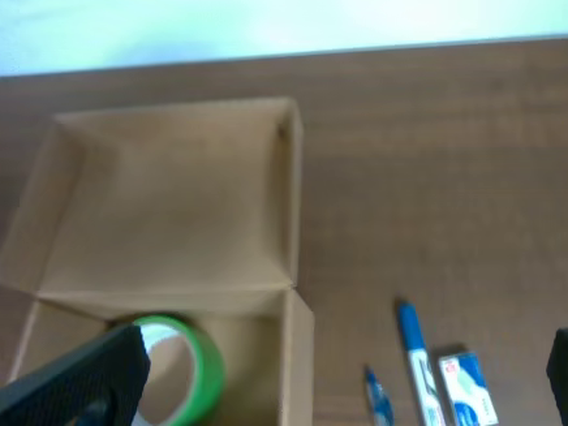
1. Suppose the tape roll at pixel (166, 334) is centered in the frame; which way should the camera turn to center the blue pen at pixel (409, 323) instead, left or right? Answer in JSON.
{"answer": "right"}
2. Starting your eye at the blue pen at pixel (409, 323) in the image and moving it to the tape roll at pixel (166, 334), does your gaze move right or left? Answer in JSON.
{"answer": "left"}
